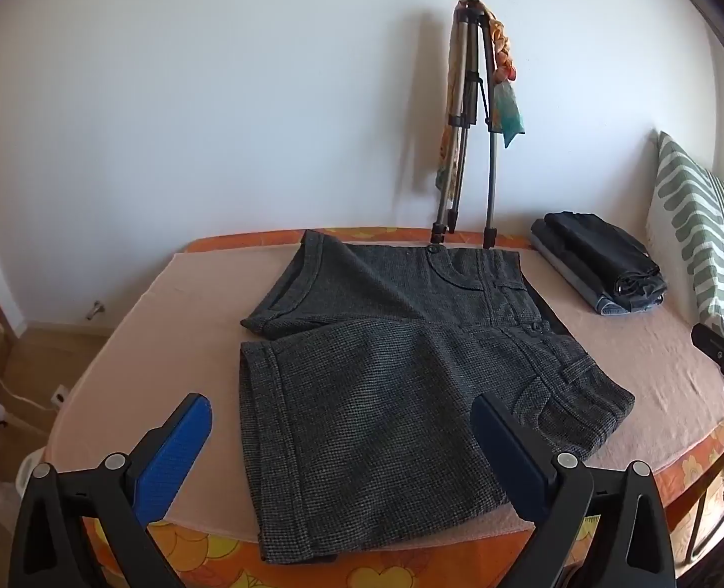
**What's the camera depth reading for the spot at pixel x=548, y=374? In inches, please. Format: JSON**
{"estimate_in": 11.5}

**Give me the range from the camera to the spot at pixel x=304, y=100. In inches, please. Format: JSON**
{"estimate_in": 20.4}

**Distance between the pink blanket at x=157, y=344 and the spot at pixel x=452, y=50 please
In inches, please. Format: JSON**
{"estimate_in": 26.8}

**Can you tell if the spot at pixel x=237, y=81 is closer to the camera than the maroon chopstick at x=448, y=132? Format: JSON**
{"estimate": null}

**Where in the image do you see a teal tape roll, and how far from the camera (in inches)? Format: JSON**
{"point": null, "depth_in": null}

